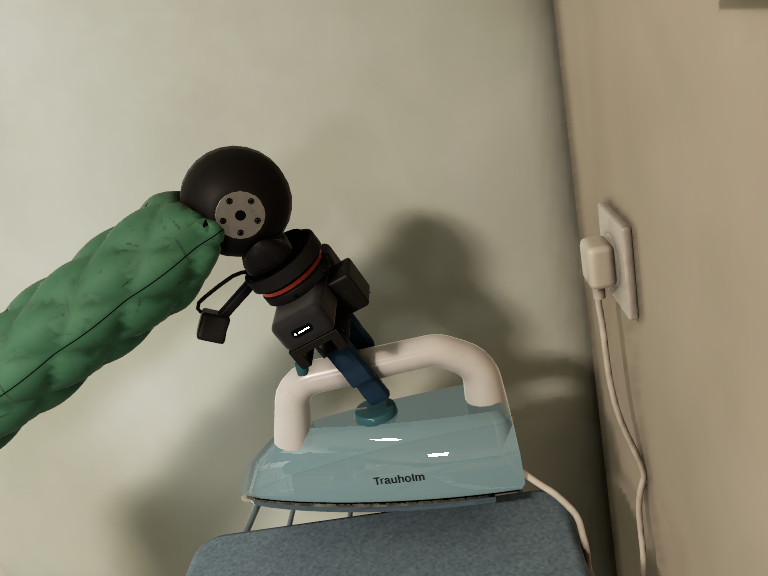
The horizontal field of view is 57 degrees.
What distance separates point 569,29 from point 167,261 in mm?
434

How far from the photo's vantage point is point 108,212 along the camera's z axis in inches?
32.97

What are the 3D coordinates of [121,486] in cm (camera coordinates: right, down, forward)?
(-36.5, 27.6, 98.3)

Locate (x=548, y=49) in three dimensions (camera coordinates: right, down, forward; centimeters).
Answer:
(17.4, -25.3, 75.0)

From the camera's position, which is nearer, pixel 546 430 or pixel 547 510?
pixel 547 510

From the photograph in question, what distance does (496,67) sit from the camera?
29.88 inches

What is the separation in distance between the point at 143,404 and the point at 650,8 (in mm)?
766

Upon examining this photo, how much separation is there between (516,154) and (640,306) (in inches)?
10.61

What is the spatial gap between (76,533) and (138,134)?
59.2cm

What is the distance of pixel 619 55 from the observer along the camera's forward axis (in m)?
0.519

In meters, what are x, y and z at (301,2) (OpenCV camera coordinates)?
(-0.087, -0.300, 0.743)

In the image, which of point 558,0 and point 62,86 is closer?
point 558,0

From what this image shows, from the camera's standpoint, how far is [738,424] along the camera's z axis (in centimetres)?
40.6

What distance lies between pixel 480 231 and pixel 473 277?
2.28 inches

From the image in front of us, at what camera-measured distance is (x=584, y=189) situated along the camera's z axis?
74.2 cm

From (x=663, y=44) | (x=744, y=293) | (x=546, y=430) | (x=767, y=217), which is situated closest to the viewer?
(x=767, y=217)

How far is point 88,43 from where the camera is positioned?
30.22 inches

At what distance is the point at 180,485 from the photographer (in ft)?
3.210

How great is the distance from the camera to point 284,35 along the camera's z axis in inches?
29.77

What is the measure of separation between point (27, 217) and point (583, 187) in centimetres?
64.4

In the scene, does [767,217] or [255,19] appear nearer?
[767,217]

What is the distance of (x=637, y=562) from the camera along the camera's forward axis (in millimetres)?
819

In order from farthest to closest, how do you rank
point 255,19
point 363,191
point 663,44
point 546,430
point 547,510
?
point 546,430 → point 363,191 → point 255,19 → point 547,510 → point 663,44
